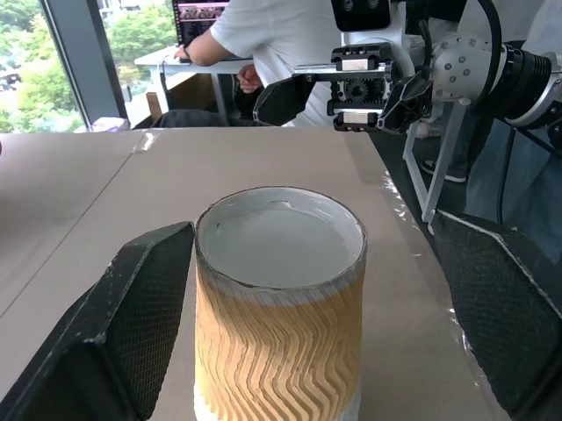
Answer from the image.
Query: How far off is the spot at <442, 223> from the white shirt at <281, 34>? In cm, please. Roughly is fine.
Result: approximately 94 cm
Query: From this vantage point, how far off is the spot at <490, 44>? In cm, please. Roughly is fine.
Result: approximately 28 cm
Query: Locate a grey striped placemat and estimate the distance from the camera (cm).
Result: no grey striped placemat in view
